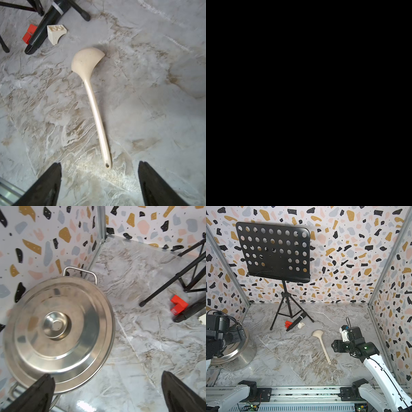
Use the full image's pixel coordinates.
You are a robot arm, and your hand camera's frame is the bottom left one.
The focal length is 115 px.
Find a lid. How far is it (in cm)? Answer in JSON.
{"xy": [80, 334], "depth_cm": 25.8}
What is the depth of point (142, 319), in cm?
44.6
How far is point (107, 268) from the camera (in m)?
0.53
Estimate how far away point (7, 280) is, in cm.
27.0
